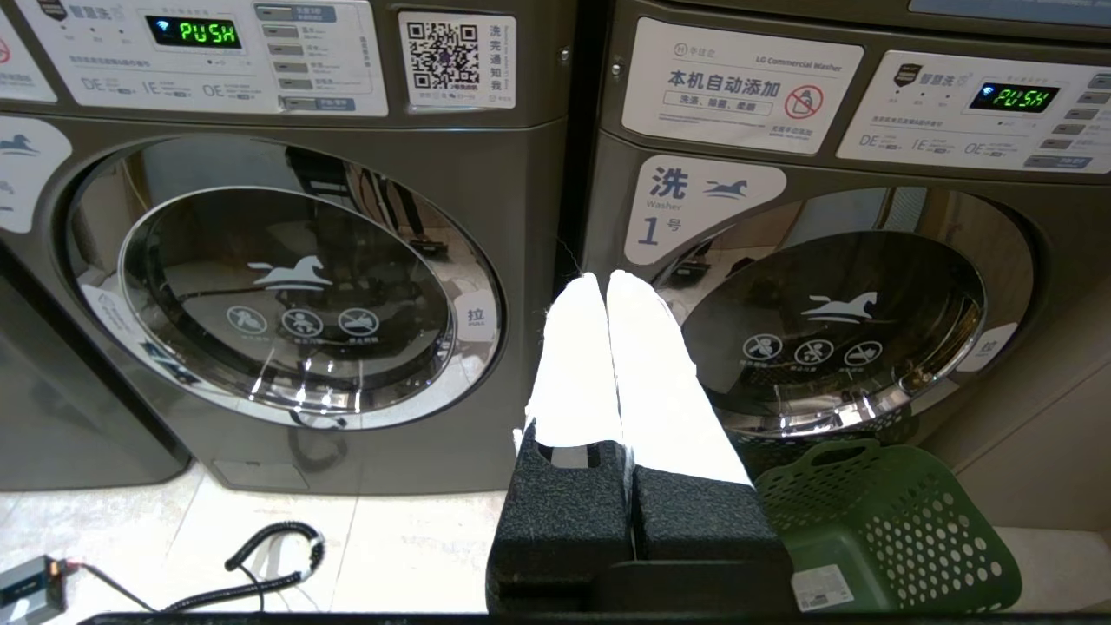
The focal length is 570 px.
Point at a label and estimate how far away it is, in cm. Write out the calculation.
Pixel: (742, 89)
Edges: (629, 74), (840, 102)
Apparent size = √((840 − 629)² + (102 − 74)²) = 213 px
Real size ≈ 19.1 cm
Depth = focal length × real size ÷ apparent size = 570 × 19.1 ÷ 213 = 51.1 cm
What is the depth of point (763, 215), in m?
0.611
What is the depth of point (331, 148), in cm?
56.1
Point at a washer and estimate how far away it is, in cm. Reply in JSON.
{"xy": [279, 218], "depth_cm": 64.4}
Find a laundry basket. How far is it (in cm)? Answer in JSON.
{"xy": [897, 548], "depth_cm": 108.9}
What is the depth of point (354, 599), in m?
1.049
